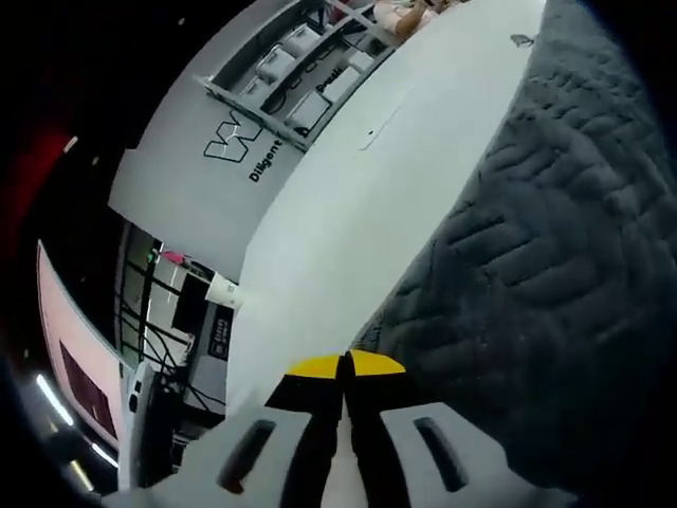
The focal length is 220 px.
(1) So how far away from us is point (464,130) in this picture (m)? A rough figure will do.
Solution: 0.13m.
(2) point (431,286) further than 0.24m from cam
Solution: Nope.
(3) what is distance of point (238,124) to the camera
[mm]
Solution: 1984mm.
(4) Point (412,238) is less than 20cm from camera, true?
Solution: Yep.
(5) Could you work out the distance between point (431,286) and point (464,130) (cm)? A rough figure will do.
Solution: 12cm.
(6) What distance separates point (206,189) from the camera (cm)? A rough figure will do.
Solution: 210cm.
